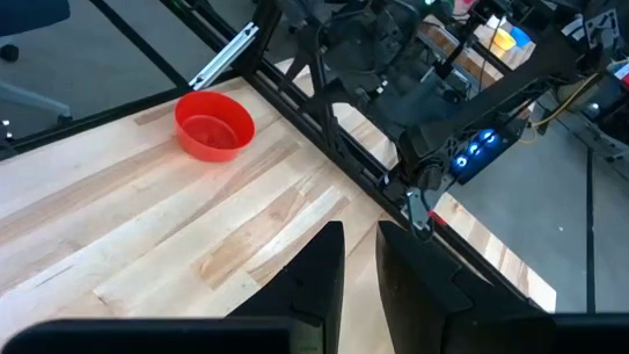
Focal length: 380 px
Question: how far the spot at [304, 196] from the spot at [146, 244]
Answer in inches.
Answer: 9.8 in

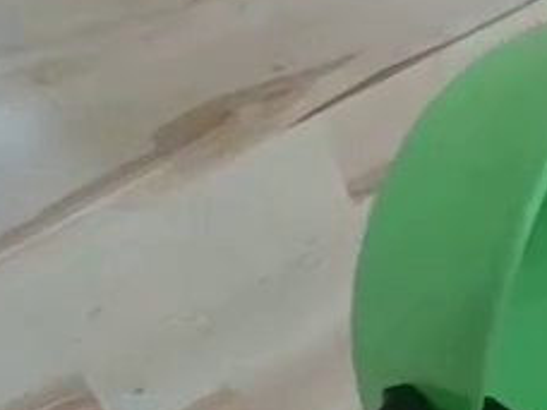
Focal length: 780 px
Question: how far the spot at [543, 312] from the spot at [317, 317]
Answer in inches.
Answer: 7.7 in

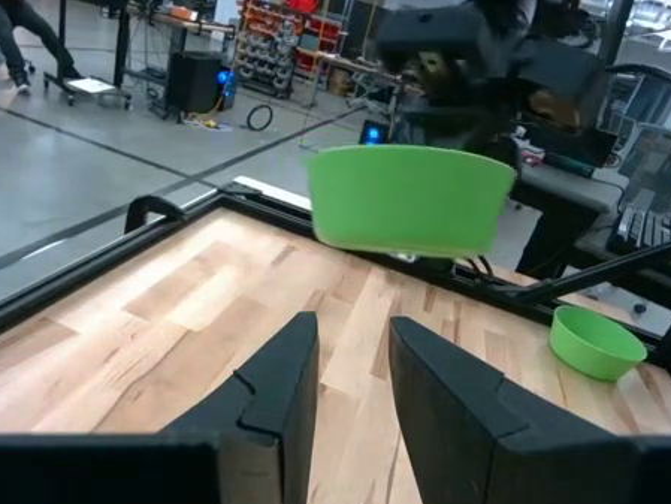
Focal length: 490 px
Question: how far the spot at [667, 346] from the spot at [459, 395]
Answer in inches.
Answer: 29.3 in

